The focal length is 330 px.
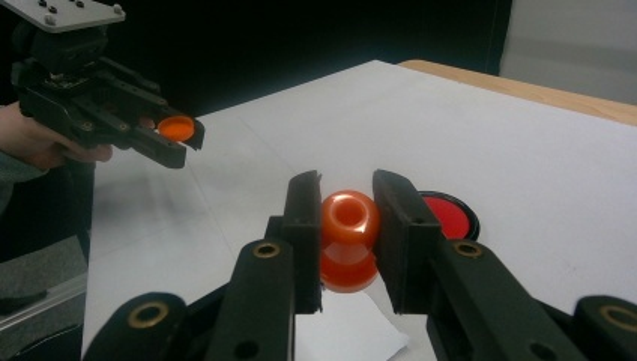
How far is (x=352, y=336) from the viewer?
7.46 inches

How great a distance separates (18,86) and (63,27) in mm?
58

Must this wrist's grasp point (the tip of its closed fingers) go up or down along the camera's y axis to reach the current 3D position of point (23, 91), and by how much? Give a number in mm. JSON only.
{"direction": "up", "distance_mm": 69}

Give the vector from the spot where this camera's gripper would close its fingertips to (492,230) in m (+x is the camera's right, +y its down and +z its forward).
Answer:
(0.119, 0.031, 0.127)

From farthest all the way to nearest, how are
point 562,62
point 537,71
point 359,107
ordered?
point 537,71 → point 562,62 → point 359,107

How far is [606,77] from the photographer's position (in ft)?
4.105

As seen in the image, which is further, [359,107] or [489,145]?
[359,107]

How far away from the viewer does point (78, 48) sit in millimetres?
227

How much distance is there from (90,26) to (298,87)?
13.95 inches

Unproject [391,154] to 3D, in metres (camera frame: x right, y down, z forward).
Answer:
(0.078, -0.027, 0.345)

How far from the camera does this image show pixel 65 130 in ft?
0.781

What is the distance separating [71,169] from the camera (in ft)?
1.010

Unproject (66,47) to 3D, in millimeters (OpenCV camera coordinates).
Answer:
(-170, -90, 219)

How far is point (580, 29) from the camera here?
1258mm

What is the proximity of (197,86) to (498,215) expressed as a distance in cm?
60.7

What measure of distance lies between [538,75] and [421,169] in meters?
1.516

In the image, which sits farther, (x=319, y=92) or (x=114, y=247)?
(x=319, y=92)

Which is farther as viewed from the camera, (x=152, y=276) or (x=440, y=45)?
(x=440, y=45)

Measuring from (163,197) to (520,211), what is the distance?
0.331m

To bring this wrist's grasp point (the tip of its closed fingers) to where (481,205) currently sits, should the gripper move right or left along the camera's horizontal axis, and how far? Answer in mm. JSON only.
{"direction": "right", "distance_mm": 123}

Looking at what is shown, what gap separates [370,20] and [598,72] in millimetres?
1032

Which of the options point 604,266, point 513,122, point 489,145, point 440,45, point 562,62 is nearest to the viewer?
point 604,266

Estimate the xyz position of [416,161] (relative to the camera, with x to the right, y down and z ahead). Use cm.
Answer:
(9.9, -1.8, 32.6)

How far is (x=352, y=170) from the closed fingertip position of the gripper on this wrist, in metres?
0.221

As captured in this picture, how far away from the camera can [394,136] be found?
0.376m

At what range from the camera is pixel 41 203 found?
110.5cm

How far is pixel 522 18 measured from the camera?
141.4 centimetres
